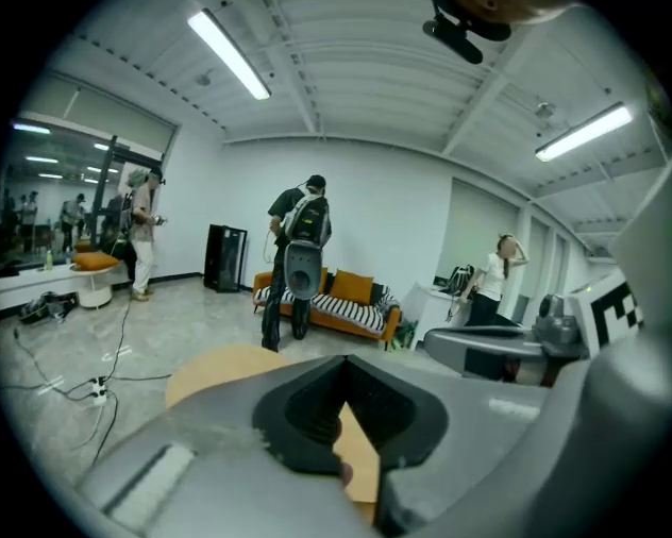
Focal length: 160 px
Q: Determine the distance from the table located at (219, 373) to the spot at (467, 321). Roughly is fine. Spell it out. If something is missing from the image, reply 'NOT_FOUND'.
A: Two hundred twenty-two centimetres
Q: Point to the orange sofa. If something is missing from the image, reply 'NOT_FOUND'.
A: (346, 300)
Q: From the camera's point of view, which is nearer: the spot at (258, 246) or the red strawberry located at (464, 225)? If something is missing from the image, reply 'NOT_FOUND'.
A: NOT_FOUND
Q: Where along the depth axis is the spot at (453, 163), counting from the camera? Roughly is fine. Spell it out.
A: One hundred seventy-six centimetres
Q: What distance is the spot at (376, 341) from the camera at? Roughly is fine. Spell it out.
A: One hundred seventy-eight centimetres
